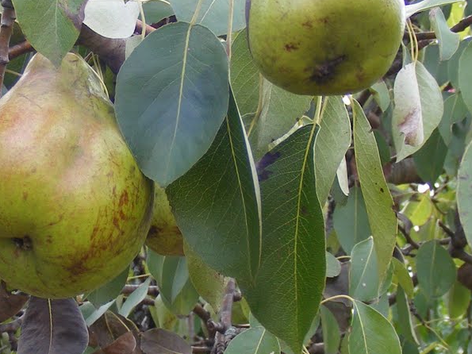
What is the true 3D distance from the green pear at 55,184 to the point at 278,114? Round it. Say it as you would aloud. four inches
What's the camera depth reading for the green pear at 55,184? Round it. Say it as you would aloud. nineteen inches
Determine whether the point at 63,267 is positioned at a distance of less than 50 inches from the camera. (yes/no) yes
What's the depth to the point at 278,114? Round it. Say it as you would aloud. twenty-one inches
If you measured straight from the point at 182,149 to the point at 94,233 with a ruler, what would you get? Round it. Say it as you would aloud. two inches
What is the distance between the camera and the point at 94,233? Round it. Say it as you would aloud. nineteen inches
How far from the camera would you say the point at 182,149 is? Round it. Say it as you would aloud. nineteen inches
